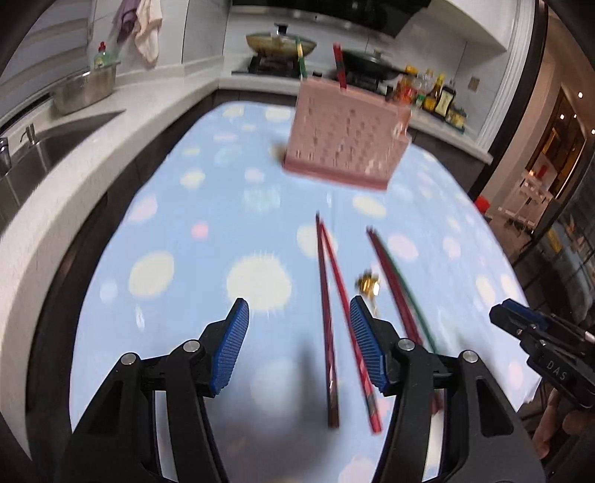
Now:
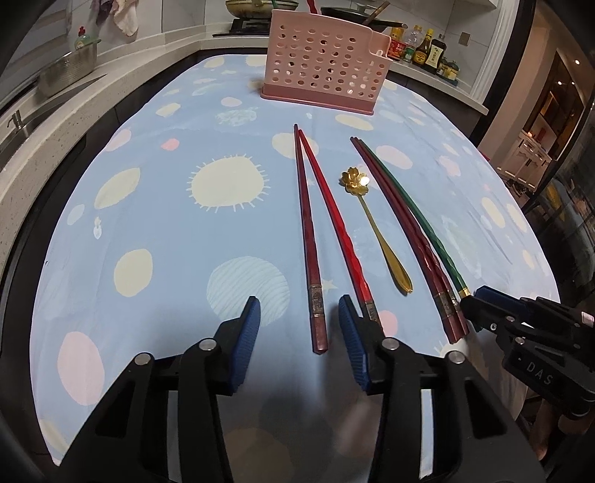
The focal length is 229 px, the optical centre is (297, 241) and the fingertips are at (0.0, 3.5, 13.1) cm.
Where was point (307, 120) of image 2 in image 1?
[327, 208]
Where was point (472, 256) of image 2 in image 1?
[459, 345]
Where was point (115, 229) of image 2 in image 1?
[157, 323]
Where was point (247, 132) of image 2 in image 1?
[272, 220]
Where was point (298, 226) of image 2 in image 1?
[320, 335]
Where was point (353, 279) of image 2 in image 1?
[361, 379]
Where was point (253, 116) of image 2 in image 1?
[277, 200]
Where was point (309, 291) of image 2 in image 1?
[327, 390]
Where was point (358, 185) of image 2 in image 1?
[371, 291]
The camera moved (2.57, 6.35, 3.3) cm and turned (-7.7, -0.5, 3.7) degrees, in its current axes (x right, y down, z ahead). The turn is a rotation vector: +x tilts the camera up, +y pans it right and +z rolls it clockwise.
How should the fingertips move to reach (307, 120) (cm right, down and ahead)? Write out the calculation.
Same point in image 1: (327, 208)
Lens distortion: too large to triangulate
Depth ≈ 26.0 cm
Right of the camera ≈ 1.2 cm
Down from the camera ≈ -15.2 cm
Offset = (right, down, depth) - fingertips = (1.2, -15.2, 26.0) - (0.0, 3.5, 13.1) = (1.2, -18.7, 12.9) cm
Between the fingers? no
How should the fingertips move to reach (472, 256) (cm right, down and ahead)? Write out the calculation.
Same point in image 1: (459, 345)
Lens distortion: too large to triangulate
Depth ≈ 17.5 cm
Right of the camera ≈ 17.0 cm
Down from the camera ≈ 1.5 cm
Offset = (right, down, depth) - fingertips = (17.0, 1.5, 17.5) - (0.0, 3.5, 13.1) = (17.0, -2.0, 4.4) cm
Between the fingers? no
